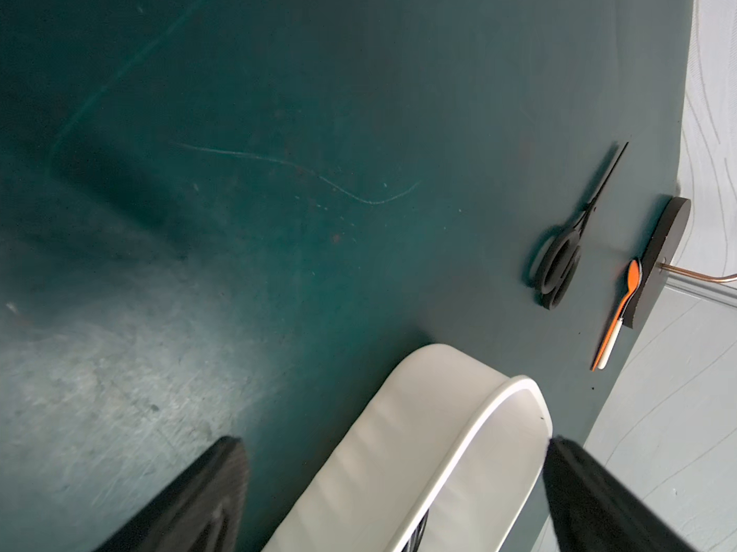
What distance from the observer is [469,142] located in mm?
191

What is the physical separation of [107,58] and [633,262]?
603 millimetres

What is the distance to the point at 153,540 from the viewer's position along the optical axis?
70 mm

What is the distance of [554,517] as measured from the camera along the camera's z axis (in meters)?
0.091

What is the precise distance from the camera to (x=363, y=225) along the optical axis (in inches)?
6.51

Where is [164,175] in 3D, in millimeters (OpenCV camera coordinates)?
(-62, -29, 113)

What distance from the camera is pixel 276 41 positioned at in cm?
11.8

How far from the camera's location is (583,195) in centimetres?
30.8

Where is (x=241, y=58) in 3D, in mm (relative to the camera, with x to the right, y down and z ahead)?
(-40, -66, 114)

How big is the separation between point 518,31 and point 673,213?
51.0cm

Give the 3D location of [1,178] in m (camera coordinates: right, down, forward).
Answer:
(-0.090, -0.023, 0.094)

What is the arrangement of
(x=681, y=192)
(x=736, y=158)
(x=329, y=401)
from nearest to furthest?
(x=329, y=401)
(x=736, y=158)
(x=681, y=192)

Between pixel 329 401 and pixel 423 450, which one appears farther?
pixel 329 401

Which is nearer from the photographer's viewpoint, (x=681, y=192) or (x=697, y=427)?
(x=681, y=192)

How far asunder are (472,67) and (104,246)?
0.569 ft

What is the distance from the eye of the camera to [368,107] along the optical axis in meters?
0.146

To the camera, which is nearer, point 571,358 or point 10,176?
point 10,176

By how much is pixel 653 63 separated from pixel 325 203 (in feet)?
1.245

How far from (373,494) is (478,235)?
0.152 metres

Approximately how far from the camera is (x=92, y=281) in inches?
4.40

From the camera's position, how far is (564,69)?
0.738 ft

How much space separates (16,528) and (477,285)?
236mm

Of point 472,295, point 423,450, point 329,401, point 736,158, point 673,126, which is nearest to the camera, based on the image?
point 423,450
